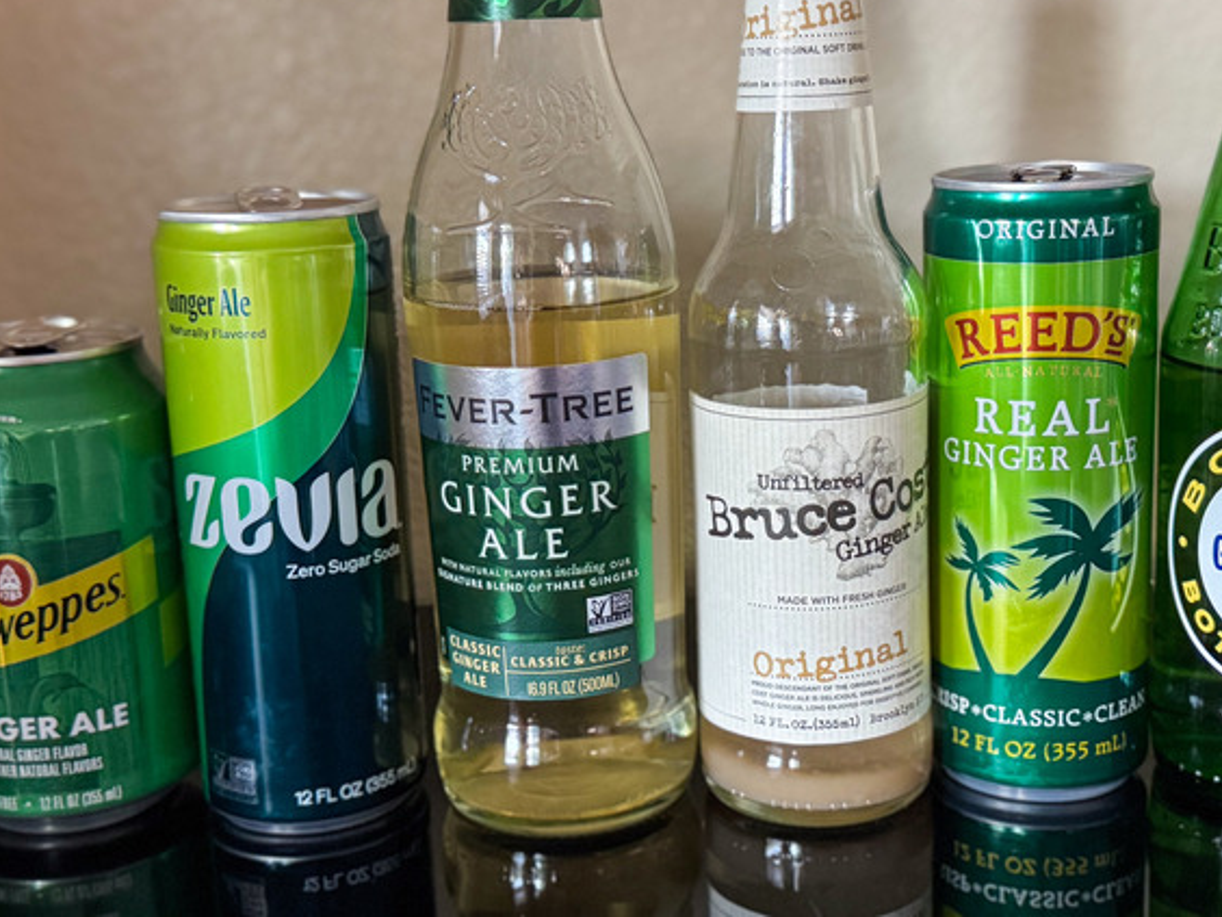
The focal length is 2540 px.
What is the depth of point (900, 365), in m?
0.623
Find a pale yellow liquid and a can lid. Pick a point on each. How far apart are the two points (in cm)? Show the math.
Pale yellow liquid: pixel (596, 729), depth: about 63.8 cm
Can lid: pixel (29, 343), depth: about 61.9 cm
Difference in the image plane: about 16.8 cm
Depth difference = 63.8 - 61.9 = 1.9 cm
Distance = sqrt(difference in the image plane^2 + depth difference^2) = sqrt(16.8^2 + 1.9^2) = 16.9 cm
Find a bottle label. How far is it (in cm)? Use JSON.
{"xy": [813, 569], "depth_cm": 61.1}
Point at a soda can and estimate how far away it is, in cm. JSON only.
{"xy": [293, 501], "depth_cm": 61.3}
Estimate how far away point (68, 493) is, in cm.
61.1
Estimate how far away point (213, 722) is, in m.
0.635
